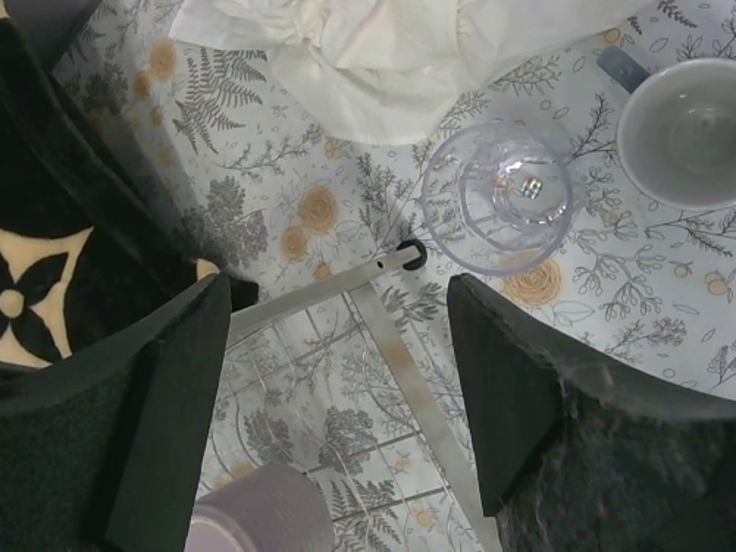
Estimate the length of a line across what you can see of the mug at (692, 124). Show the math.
Real span ≈ 6.7 cm
Edges: (683, 208), (700, 59)
Span in pixels = √((700 - 683)² + (208 - 59)²) = 150 px
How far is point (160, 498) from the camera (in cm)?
9.3
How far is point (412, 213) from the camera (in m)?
0.44
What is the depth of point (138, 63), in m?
0.60
